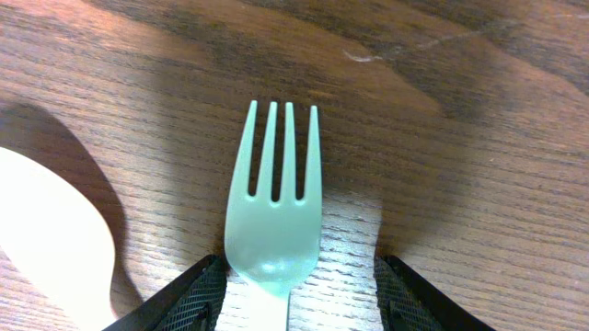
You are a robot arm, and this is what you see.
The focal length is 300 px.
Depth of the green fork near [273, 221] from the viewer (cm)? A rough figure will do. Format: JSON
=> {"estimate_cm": 8}
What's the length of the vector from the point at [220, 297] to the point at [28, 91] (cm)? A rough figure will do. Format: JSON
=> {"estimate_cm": 8}
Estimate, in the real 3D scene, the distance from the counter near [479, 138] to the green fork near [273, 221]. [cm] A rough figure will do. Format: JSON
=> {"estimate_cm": 6}
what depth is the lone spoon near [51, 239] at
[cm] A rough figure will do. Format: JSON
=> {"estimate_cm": 8}
